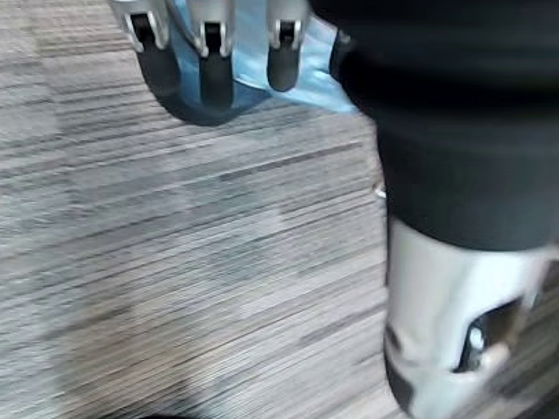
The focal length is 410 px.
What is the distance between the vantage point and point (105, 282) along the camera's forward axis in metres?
0.530

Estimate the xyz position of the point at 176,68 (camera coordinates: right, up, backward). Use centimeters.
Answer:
(-3.8, 5.3, -14.8)

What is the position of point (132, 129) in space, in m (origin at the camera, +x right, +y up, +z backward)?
(-0.199, 0.109, -0.544)

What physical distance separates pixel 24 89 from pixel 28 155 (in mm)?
81

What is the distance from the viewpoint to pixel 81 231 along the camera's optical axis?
0.517 m

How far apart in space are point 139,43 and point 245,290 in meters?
0.520

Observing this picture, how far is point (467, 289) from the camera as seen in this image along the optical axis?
68 millimetres

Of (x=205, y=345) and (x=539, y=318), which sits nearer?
(x=205, y=345)

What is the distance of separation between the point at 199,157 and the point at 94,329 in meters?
0.262

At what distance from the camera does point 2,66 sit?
0.473m

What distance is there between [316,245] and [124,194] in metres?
0.311

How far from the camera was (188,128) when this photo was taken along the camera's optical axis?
583 millimetres

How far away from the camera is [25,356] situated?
0.490 m

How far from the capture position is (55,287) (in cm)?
50.4

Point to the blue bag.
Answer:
(319, 59)

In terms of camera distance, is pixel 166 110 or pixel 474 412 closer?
pixel 166 110

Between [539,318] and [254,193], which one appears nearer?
[254,193]

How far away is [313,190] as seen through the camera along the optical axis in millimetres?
683
